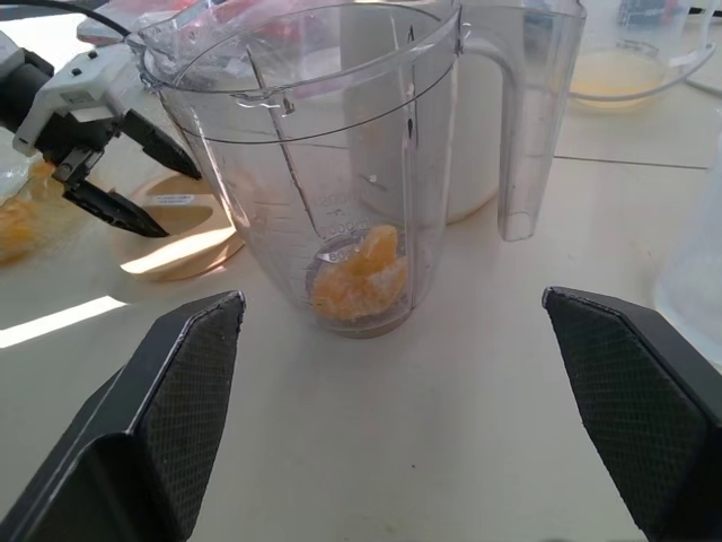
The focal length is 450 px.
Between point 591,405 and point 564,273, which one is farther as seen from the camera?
point 564,273

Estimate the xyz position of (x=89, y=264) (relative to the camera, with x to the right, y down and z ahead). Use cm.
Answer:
(-22.5, -0.6, 37.3)

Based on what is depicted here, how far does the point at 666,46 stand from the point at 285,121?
1.410ft

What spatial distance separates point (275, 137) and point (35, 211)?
1.161 feet

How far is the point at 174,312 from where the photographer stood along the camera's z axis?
0.261 feet

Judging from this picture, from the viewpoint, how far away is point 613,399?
74mm

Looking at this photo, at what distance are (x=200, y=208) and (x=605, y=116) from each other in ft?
1.175

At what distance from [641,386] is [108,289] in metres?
0.369

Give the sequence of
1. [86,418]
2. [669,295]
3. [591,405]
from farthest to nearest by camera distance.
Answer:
[669,295]
[591,405]
[86,418]

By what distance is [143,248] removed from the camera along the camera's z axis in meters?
0.347

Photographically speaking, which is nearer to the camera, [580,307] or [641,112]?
[580,307]

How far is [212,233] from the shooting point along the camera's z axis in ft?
1.147

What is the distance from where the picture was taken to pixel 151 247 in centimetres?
34.7

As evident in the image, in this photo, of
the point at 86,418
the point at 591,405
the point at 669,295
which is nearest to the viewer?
the point at 86,418

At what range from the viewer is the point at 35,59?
299 millimetres

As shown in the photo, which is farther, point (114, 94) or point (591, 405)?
point (114, 94)

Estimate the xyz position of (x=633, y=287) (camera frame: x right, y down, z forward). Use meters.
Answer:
(0.173, 0.010, 0.274)

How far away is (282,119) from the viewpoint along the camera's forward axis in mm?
139

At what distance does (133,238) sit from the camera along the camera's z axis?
354 mm

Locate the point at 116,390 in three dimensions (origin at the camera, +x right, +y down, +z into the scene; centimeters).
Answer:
(-3.3, 1.6, 6.1)

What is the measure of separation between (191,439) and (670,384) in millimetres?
71

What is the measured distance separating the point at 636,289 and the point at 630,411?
0.242 metres

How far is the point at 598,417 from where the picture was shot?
7.9cm
